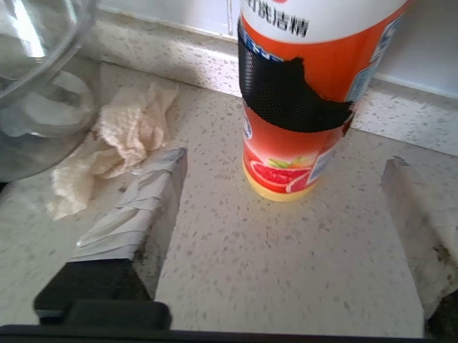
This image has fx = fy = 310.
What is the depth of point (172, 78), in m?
0.27
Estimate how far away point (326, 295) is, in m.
0.19
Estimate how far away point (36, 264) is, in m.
0.19
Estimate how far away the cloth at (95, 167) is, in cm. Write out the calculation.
Real size ≈ 12.6 cm
Opposite edges: (51, 215), (168, 89)
Size in pixels = √((168 − 51)² + (215 − 89)²) = 172 px
Distance from the camera = focal length × real size ÷ size in pixels = 310 × 12.6 ÷ 172 = 22.7 cm
